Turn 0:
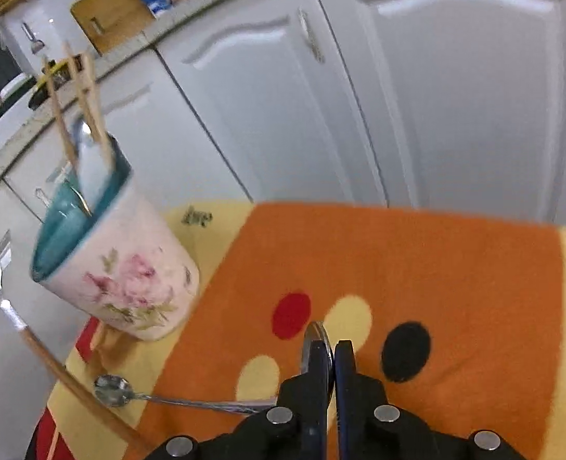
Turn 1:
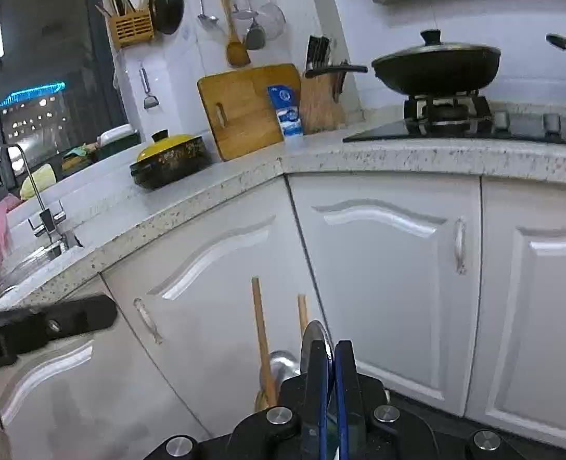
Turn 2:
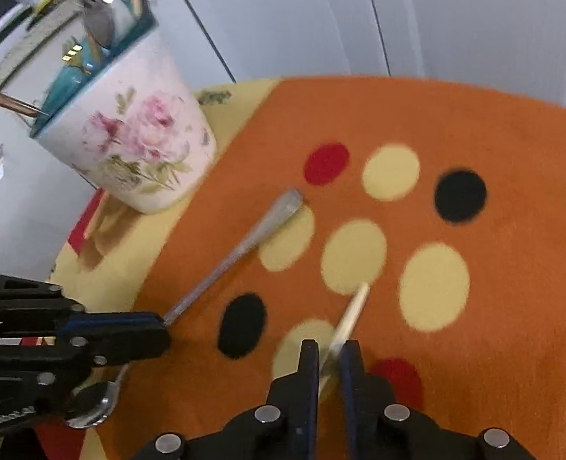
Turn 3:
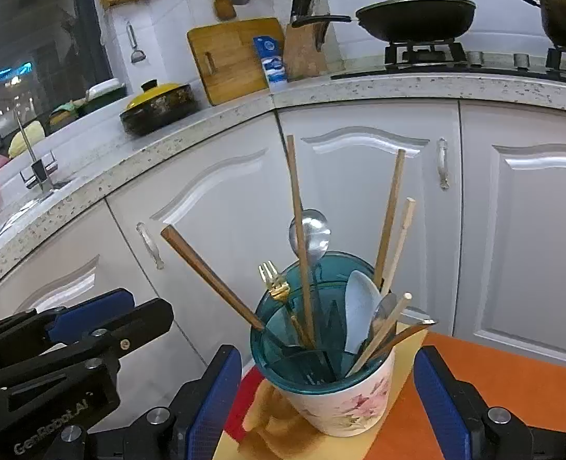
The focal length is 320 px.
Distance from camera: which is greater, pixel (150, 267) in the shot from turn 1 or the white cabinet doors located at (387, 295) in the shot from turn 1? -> The white cabinet doors located at (387, 295) in the shot from turn 1.
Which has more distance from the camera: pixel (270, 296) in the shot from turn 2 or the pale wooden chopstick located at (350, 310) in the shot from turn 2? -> Pixel (270, 296) in the shot from turn 2.
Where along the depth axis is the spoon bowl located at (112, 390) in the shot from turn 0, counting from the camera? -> 22.3 cm.
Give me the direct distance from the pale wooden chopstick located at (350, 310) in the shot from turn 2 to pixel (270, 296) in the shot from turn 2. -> 4.2 cm.
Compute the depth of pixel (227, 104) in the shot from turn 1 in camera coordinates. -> 93.9 cm.
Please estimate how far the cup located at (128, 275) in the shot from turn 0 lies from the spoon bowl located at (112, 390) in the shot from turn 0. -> 11.1 cm.
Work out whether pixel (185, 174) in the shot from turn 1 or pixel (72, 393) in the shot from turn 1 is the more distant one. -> Pixel (185, 174) in the shot from turn 1.
